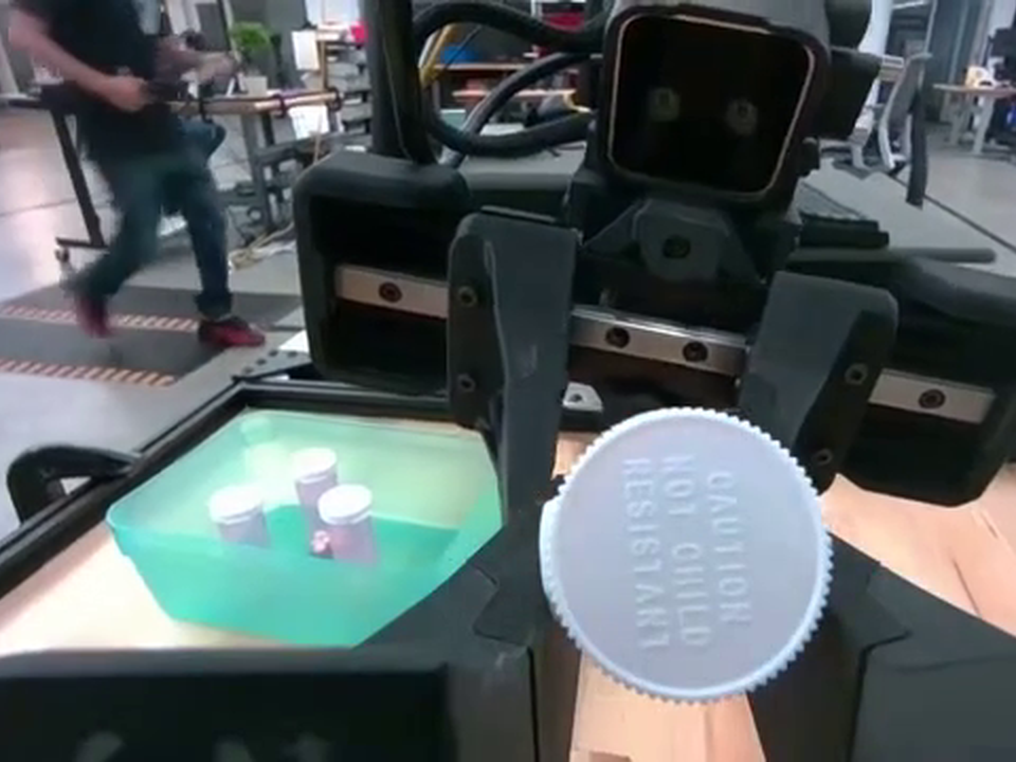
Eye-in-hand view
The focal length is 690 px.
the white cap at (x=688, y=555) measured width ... 26 mm
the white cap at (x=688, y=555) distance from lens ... 61 mm
